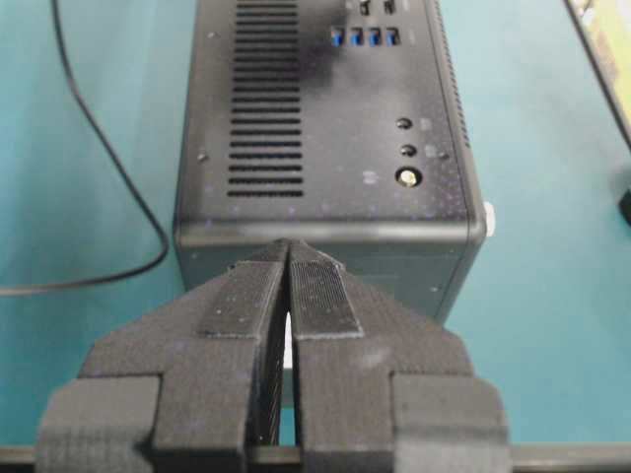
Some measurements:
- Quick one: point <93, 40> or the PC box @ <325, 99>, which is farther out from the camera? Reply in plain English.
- Comparing point <93, 40> and the PC box @ <325, 99>, the more distant object is point <93, 40>.
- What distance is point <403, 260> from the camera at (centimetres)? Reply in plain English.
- Along the camera's viewing axis, point <403, 260> is 24.7 cm out.
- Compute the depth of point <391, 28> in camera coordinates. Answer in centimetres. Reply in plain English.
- Along the camera's viewing axis, point <391, 28> is 29.2 cm out.
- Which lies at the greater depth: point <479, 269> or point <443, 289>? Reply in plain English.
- Comparing how far point <479, 269> and point <443, 289> are from the camera, the farther is point <479, 269>.
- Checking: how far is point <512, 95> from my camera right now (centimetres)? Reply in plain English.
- The distance between the lens and point <512, 95> is 54.2 cm.
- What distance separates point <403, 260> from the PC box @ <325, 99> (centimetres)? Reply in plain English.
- The estimated distance from the PC box @ <325, 99> to point <403, 260> is 7.6 cm.
